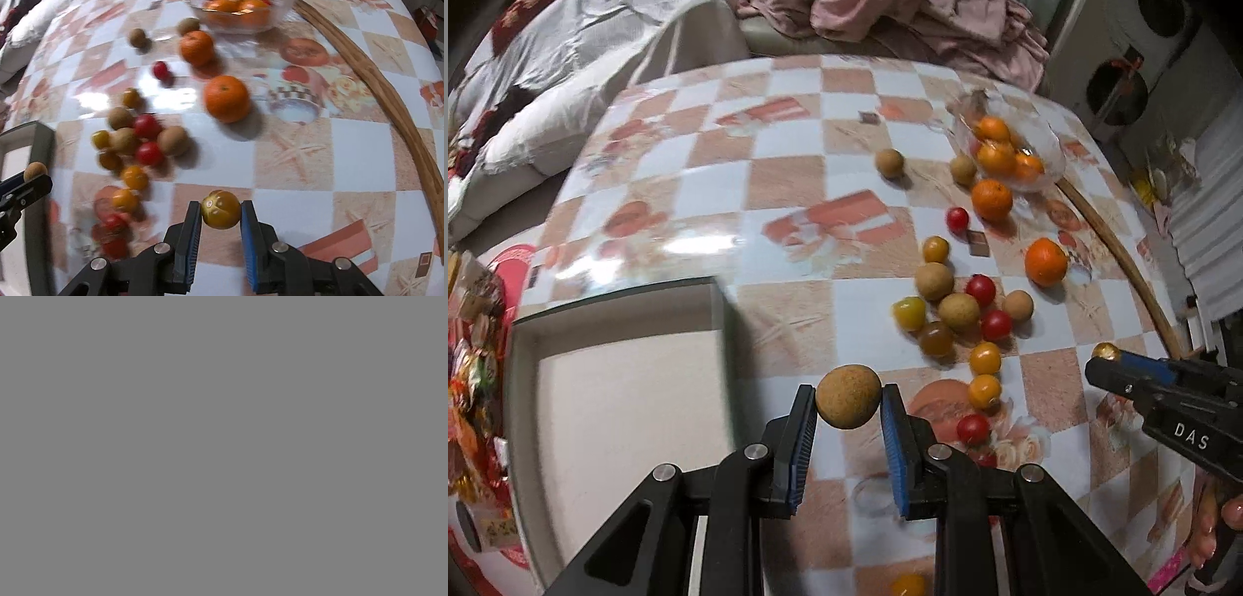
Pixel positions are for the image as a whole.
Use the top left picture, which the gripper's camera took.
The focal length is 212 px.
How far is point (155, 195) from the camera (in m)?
0.176
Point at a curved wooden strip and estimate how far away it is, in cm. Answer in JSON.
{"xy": [379, 85], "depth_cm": 15.0}
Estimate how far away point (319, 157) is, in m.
0.159
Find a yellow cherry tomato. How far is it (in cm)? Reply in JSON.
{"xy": [220, 209], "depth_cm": 11.3}
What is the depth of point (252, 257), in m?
0.074
